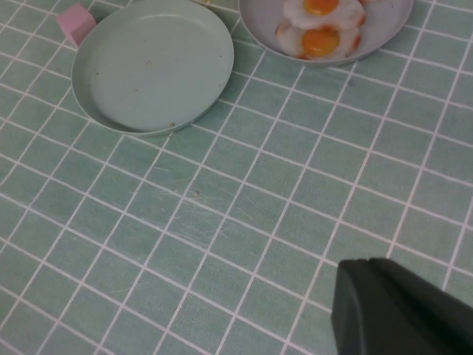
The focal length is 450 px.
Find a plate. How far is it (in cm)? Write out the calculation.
Position in the image: (152, 68)
Endpoints: (73, 67), (231, 67)
Size in pixels = 231 − 73 = 158 px
Physical size ≈ 18.3 cm
Distance from the camera = focal length × physical size ÷ size in pixels = 450 × 18.3 ÷ 158 = 52.1 cm
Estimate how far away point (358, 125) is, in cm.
45.0
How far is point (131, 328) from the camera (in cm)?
40.4
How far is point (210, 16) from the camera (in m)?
0.515
